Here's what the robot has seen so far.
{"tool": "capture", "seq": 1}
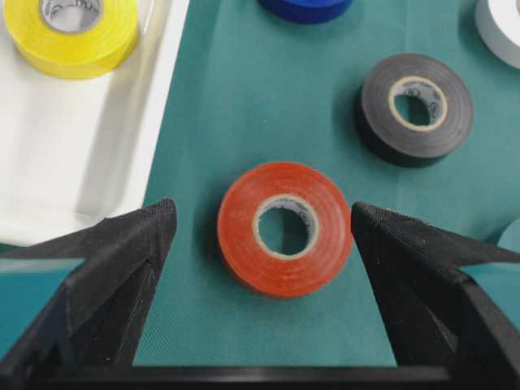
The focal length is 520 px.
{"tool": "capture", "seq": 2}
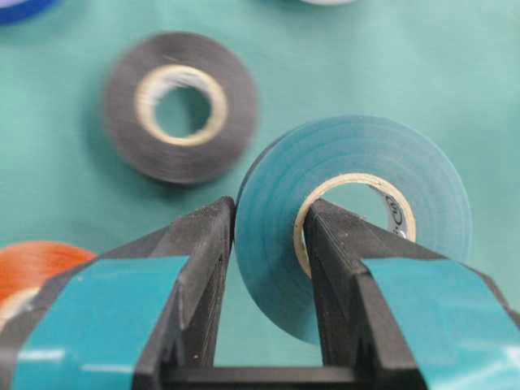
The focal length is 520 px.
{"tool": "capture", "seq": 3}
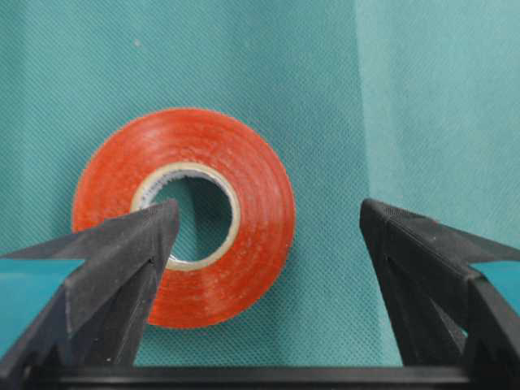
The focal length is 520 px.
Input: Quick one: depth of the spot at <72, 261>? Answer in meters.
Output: 0.105 metres
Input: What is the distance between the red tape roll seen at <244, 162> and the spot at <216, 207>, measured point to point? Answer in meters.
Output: 0.026 metres
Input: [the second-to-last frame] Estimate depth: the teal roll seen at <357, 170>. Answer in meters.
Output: 0.138 metres
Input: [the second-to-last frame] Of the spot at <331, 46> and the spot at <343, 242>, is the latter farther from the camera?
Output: No
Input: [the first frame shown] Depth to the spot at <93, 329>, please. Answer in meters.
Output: 0.127 metres
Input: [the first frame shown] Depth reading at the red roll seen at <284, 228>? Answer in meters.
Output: 0.294 metres
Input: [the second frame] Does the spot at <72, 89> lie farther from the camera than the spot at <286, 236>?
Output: Yes
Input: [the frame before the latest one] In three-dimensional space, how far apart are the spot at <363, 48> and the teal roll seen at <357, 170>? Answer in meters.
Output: 0.152 metres
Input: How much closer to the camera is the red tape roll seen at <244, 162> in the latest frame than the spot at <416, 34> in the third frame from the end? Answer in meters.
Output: 0.183 metres
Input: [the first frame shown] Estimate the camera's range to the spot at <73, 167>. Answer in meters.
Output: 0.289 metres
